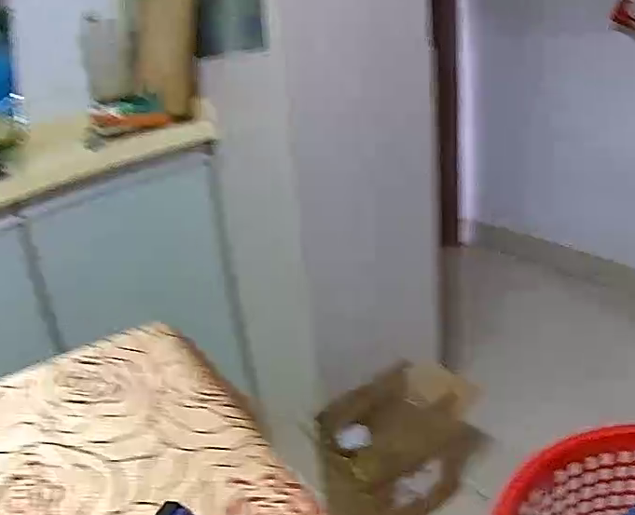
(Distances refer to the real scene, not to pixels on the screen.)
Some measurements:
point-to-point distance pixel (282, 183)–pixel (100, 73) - 77.4 cm.
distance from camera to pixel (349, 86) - 91.3 cm.
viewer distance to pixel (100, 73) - 137.3 cm.
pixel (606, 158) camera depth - 186.2 cm.
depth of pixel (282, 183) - 92.9 cm.
